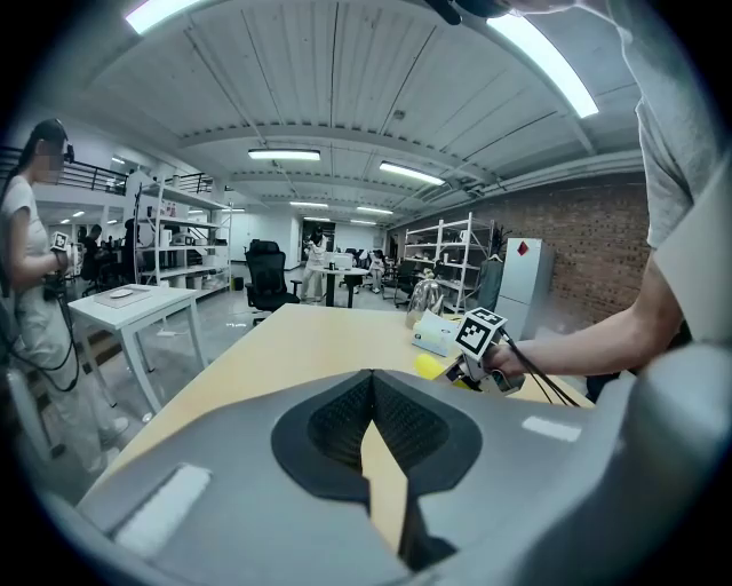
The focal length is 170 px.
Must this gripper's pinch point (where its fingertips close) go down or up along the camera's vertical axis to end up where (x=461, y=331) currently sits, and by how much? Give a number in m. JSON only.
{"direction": "down", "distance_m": 0.027}

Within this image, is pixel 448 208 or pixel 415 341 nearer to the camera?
pixel 415 341

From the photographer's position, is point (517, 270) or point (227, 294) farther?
point (227, 294)

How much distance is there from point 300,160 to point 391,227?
3204mm

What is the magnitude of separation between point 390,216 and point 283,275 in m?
3.999

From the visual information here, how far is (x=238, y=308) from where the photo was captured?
8.463 feet

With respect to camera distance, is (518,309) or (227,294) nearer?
(518,309)

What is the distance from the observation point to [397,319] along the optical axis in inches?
31.02

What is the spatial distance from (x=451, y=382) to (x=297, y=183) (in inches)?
193.09

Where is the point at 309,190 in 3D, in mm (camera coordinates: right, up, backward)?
(-1688, 2818, -4429)

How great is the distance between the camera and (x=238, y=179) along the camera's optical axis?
3.269m

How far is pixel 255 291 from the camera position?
1.931 meters

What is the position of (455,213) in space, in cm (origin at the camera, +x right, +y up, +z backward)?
(220.6, 188.5, -386.0)

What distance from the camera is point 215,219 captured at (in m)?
2.988

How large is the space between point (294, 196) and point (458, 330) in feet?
19.475

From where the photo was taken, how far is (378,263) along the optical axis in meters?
4.523

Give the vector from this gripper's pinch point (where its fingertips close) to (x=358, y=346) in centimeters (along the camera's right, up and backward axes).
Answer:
(-3.9, -13.5, -43.2)

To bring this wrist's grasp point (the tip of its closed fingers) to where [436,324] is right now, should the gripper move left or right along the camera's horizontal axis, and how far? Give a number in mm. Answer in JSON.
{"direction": "right", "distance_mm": 219}

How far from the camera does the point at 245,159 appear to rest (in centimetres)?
261.3

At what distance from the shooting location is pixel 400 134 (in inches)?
79.04

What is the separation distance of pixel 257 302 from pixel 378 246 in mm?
4223

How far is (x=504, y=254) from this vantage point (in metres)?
2.542

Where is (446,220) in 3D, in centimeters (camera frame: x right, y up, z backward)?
(210.9, 182.7, -421.3)

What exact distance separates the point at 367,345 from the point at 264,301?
1690mm

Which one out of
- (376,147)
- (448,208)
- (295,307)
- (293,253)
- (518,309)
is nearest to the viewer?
(295,307)

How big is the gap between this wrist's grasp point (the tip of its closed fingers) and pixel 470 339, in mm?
245

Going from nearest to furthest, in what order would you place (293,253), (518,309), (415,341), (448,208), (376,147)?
(415,341) → (518,309) → (376,147) → (448,208) → (293,253)
